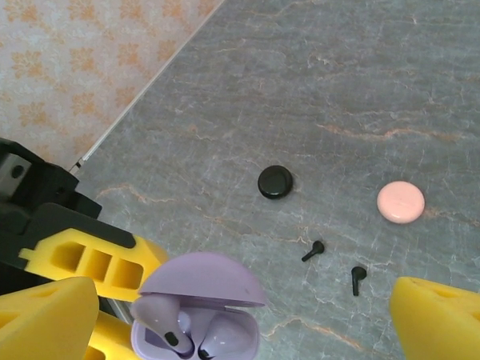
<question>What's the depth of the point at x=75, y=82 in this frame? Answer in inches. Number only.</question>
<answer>24.6</answer>
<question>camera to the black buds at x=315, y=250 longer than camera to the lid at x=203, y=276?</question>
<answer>yes</answer>
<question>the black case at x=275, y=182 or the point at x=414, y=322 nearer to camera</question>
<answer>point at x=414, y=322</answer>
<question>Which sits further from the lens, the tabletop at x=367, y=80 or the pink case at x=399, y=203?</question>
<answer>tabletop</answer>
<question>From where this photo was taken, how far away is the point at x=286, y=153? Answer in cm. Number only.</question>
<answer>45.7</answer>
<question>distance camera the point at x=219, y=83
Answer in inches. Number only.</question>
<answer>22.4</answer>
